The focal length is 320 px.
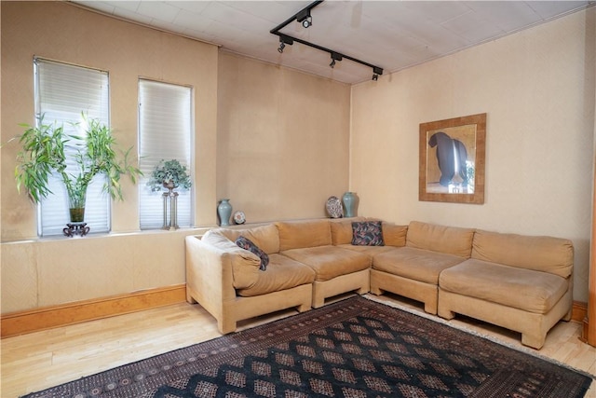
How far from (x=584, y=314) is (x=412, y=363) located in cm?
206

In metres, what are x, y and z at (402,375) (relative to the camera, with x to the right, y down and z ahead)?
(0.75, 1.27, 2.33)

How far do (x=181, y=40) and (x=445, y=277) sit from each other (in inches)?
152

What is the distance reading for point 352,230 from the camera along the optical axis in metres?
4.70

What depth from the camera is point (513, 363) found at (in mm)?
2482

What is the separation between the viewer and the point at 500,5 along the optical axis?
3.05 metres

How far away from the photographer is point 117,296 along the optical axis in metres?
3.29

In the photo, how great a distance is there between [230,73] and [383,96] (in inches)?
93.0

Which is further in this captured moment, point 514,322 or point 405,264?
point 405,264

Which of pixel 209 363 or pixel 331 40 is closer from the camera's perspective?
pixel 209 363

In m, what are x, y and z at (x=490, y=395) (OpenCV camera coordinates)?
(1.26, 1.29, 2.12)

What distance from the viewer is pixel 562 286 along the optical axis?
2965mm

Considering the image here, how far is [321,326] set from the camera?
3084 mm

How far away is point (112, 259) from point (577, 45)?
5100mm

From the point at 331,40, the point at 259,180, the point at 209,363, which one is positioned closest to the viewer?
the point at 209,363

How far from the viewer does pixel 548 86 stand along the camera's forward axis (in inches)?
134

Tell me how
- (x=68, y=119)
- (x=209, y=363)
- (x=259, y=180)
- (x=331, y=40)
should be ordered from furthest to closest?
(x=259, y=180) → (x=331, y=40) → (x=68, y=119) → (x=209, y=363)

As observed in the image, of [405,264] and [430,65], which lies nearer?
[405,264]

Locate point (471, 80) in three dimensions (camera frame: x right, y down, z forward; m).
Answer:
(2.14, -1.46, 3.99)

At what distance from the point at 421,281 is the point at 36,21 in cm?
449

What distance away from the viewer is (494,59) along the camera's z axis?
378 cm

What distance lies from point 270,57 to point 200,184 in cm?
198

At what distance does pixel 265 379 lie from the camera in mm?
2244
